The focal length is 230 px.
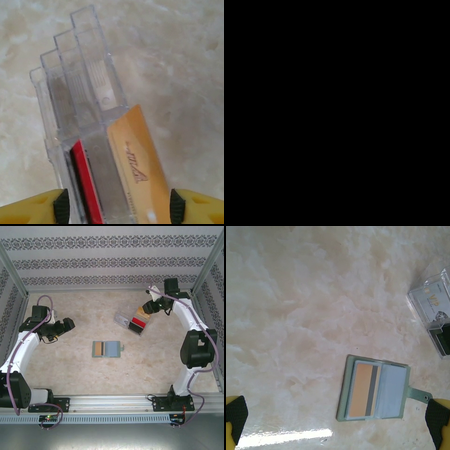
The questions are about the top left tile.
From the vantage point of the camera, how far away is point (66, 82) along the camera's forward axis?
29.6 centimetres

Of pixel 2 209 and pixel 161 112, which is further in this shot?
pixel 161 112

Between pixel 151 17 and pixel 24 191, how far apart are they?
0.900 feet

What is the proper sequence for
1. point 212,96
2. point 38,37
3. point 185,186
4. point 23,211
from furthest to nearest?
point 38,37, point 212,96, point 185,186, point 23,211

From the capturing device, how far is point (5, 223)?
7.0 cm

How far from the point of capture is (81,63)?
0.986 ft

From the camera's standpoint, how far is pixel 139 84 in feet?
0.927

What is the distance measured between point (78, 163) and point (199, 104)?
0.158m

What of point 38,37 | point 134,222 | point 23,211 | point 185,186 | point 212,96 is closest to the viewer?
point 23,211

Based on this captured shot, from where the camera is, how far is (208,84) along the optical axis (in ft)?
0.888

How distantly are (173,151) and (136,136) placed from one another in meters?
0.107

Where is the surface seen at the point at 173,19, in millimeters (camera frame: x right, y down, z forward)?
(82, -123, 300)

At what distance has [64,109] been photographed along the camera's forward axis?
285 mm

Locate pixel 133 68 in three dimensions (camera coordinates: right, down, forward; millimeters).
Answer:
(27, -55, 289)

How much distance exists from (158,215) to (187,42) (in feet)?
0.720

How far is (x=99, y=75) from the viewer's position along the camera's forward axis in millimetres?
292

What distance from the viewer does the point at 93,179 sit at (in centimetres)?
19.2

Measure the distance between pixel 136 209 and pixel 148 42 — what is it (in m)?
0.210

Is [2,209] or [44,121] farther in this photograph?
[44,121]

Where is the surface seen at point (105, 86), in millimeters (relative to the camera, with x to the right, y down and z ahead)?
(-9, -33, 288)

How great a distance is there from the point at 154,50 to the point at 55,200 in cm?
25.1

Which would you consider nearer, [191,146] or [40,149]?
[191,146]

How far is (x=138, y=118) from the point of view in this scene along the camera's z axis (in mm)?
162
